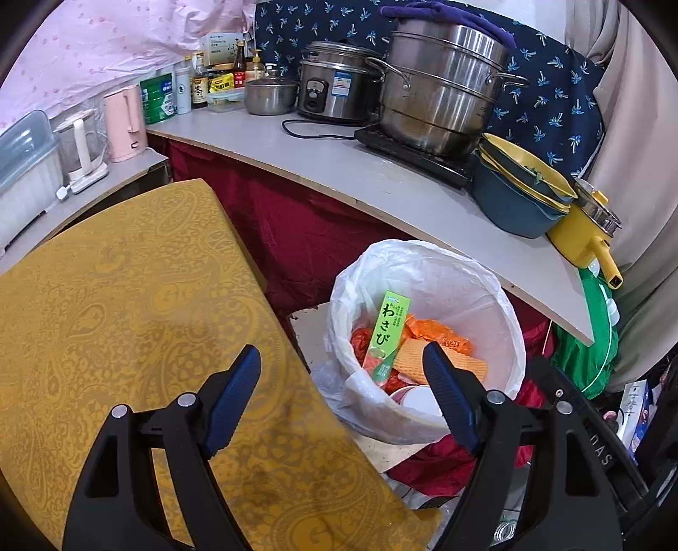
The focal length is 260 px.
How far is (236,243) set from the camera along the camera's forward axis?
34.7cm

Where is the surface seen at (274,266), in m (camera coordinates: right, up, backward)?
(-0.209, 0.028, -0.817)

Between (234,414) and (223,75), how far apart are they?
1.138 metres

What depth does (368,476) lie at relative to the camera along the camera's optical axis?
17.7cm

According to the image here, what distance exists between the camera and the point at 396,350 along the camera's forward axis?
13.33 inches

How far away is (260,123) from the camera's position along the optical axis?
634 millimetres

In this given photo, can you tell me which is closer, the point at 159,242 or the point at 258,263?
the point at 159,242

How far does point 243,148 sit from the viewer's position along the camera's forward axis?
495 millimetres

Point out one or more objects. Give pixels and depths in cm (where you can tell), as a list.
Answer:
- rice cooker (335, 89): 59.1 cm
- yellow handled pot (584, 233)
- small lidded steel pot (268, 95): 64.8 cm
- black hob (415, 157): 50.2 cm
- steel steamer pot (440, 93): 39.3 cm

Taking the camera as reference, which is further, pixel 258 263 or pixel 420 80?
pixel 258 263

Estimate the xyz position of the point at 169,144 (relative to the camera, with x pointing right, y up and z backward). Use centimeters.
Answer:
(-57.6, 44.2, -66.1)

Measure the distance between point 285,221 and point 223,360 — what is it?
493 millimetres

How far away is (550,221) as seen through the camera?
0.377m

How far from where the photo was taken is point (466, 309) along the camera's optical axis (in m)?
0.375

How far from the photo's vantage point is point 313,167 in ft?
1.507

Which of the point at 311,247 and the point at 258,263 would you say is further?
the point at 258,263

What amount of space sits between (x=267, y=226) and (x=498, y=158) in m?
0.607

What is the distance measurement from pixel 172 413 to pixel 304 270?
0.695 metres
